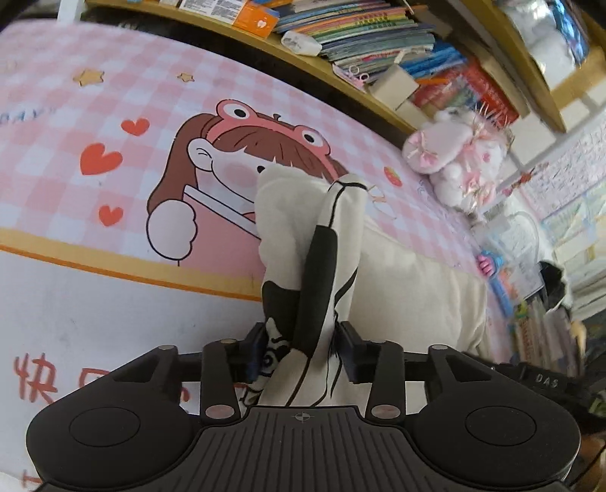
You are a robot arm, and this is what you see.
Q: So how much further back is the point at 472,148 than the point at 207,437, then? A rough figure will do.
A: 33 cm
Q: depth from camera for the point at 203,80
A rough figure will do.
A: 26 cm
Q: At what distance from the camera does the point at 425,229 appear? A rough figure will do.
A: 36 cm
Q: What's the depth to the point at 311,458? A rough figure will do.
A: 5 cm
